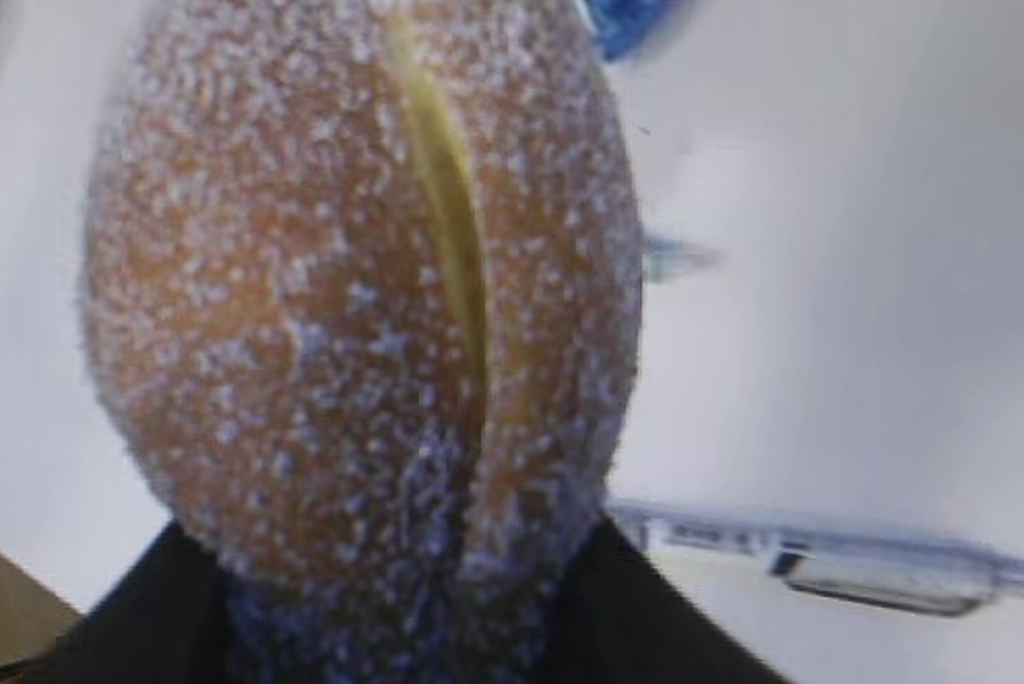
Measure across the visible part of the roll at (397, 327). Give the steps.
Actual span ≈ 5.1 cm
Edge pixels: (83, 327), (641, 327)
Apparent span = 641 - 83 = 558 px
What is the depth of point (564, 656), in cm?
9.0
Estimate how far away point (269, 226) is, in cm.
8.4
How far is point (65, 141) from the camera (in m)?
0.371
